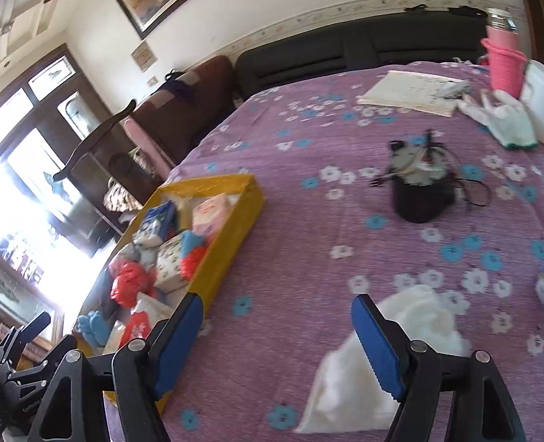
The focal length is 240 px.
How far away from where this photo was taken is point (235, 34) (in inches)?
58.18

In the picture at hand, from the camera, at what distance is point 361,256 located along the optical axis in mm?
212

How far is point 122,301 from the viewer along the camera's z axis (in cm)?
24.2

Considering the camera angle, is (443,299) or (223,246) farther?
(223,246)

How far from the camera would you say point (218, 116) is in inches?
61.99

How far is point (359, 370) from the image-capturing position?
12.2cm

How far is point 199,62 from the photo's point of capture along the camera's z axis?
1.788 m

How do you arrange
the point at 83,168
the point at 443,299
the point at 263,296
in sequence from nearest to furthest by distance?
1. the point at 443,299
2. the point at 263,296
3. the point at 83,168

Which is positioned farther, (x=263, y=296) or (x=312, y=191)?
(x=312, y=191)

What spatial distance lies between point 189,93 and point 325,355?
5.357ft

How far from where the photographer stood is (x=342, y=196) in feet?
0.887

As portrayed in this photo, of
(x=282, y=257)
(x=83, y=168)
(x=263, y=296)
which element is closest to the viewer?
(x=263, y=296)

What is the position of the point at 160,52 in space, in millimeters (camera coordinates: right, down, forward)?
(-1109, -1680, 1774)

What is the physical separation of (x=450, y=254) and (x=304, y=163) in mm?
231

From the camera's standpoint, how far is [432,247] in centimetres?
18.3

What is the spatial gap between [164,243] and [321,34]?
4.946 ft

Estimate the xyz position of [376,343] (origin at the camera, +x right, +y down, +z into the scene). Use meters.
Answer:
(0.040, 0.047, 0.078)

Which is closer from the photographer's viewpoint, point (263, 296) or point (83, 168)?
point (263, 296)

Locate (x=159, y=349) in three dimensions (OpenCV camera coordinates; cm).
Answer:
(-4.0, 4.4, 6.9)

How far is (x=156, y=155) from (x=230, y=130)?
1.013 meters

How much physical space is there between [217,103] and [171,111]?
0.391 metres

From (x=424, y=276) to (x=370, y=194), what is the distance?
11.5 cm

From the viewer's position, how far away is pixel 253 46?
5.000 ft
